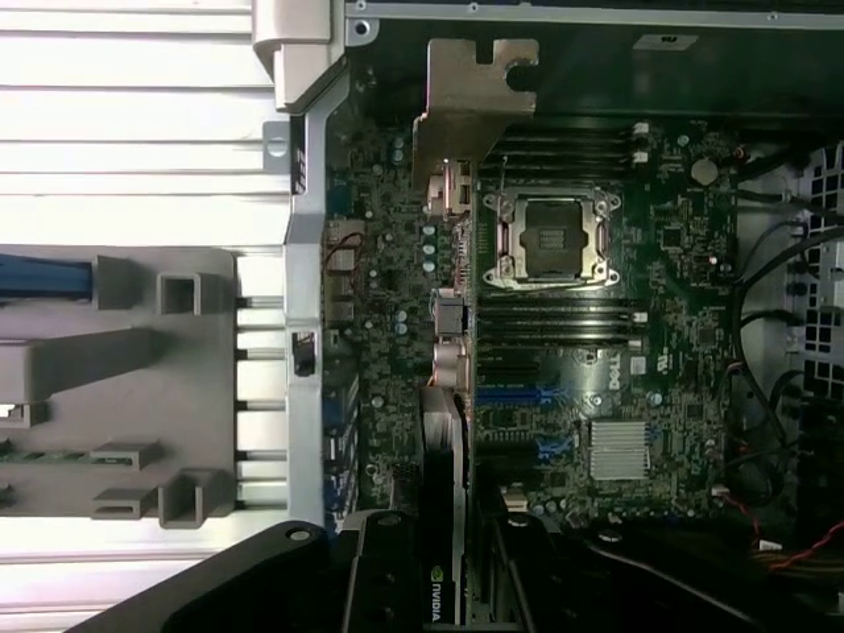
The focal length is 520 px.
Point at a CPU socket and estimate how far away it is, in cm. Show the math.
Location: (551, 236)
Opposite edges: (496, 240), (607, 240)
Apparent size = 607 − 496 = 111 px
Actual size ≈ 8.3 cm
Depth = focal length × actual size / apparent size = 520 × 8.3 / 111 = 38.9 cm
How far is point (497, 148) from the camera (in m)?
0.38
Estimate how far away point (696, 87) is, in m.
0.33
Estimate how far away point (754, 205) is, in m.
0.40
